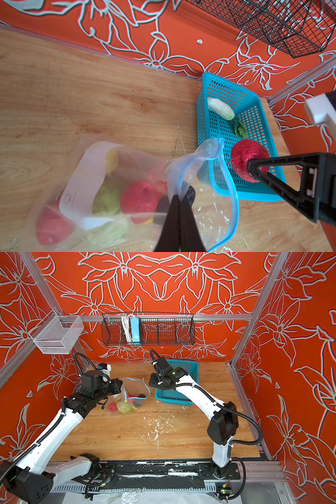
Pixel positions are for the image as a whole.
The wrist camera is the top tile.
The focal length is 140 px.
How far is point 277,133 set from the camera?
65.0cm

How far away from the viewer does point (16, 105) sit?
1.090 feet

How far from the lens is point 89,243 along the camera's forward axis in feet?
0.911

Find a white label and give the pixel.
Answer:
(78,179)

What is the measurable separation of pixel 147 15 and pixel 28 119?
38.2 centimetres

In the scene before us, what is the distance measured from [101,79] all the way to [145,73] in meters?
0.140

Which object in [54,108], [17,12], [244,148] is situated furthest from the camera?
[17,12]

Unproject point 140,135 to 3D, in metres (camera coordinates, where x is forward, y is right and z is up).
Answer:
(0.404, -0.074, -0.025)

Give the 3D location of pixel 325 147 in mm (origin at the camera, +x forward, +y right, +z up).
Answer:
(562, 686, -87)

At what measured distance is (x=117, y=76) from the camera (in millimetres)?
456

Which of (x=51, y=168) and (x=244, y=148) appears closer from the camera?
(x=244, y=148)

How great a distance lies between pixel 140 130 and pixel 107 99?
0.124 metres

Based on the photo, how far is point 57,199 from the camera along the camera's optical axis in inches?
11.43

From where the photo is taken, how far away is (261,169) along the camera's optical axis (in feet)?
0.640

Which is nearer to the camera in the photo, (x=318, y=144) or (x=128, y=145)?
(x=128, y=145)

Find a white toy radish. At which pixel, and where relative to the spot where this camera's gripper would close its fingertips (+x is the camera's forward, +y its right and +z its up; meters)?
(220, 107), offset (0.412, 0.191, 0.110)

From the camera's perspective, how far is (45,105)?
0.352 m

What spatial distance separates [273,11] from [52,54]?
650 mm

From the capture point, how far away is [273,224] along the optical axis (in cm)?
43.5
